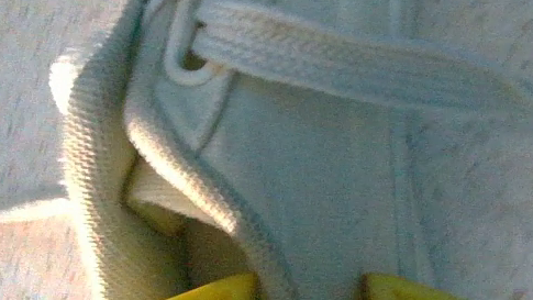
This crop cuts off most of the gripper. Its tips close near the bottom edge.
Centering the tool tip on the shoe near [269, 81] calls for a sideways translation of 1 centimetre left.
Judging by eye, the shoe near [269, 81] is 10 centimetres from the camera.
